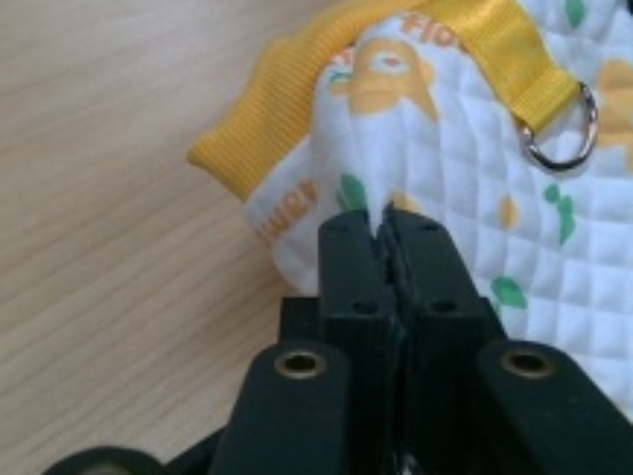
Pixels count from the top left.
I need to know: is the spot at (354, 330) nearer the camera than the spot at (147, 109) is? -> Yes.
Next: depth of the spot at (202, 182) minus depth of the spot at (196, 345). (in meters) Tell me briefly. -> About 0.040 m.
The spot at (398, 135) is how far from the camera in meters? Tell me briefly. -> 0.119 m.
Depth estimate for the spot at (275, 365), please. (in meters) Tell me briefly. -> About 0.072 m.
